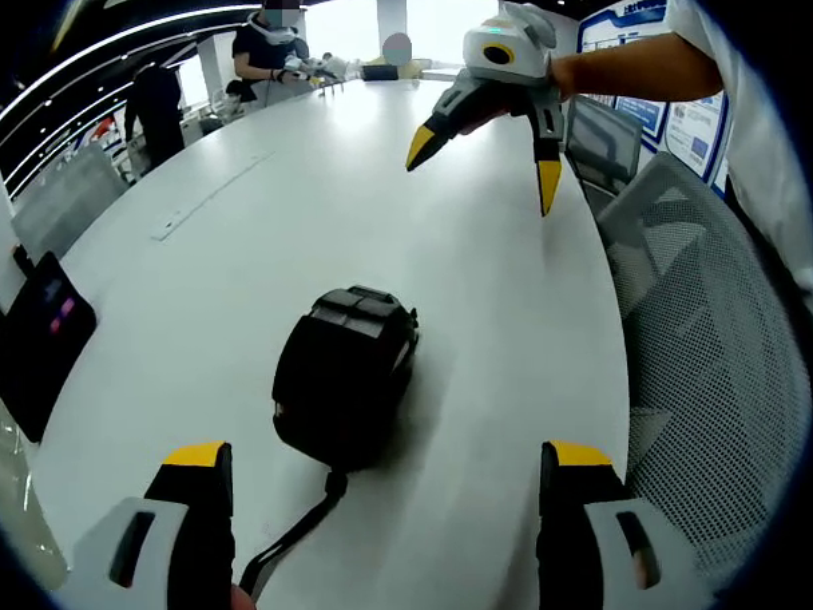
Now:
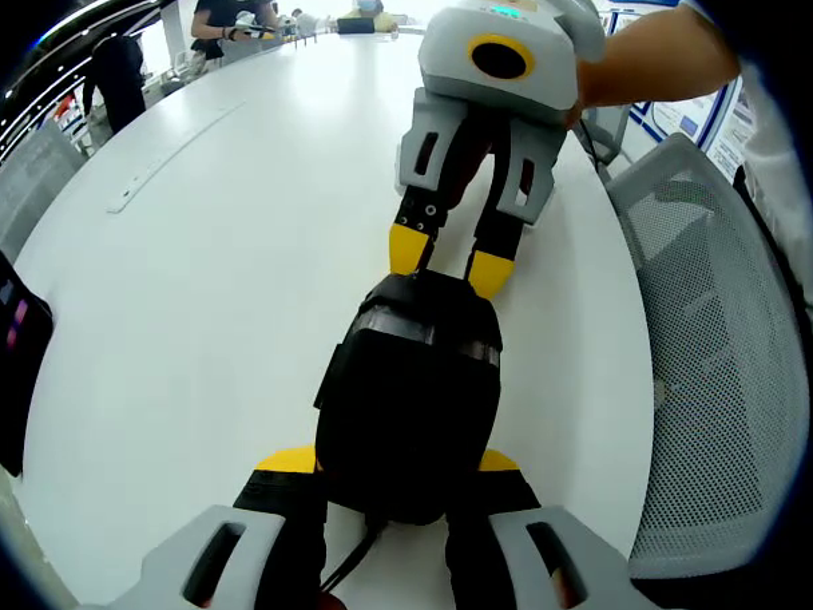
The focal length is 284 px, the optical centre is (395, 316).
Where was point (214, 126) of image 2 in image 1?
[246, 172]
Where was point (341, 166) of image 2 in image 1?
[348, 215]
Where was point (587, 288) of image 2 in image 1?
[559, 312]
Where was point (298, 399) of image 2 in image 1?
hidden
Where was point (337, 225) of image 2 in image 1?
[339, 263]
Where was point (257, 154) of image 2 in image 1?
[281, 202]
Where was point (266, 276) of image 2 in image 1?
[280, 301]
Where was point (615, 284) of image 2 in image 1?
[592, 308]
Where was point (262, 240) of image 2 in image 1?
[280, 273]
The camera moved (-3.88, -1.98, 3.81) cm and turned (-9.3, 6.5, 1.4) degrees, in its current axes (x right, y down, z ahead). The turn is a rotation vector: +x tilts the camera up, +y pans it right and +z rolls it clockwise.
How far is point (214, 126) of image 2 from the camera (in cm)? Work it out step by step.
Same point in image 1: (246, 172)
Lens distortion: too large to triangulate
Estimated depth ≈ 30.3 cm
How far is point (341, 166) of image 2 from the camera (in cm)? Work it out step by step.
Same point in image 1: (348, 215)
Lens distortion: too large to triangulate
Estimated depth ≈ 23.7 cm
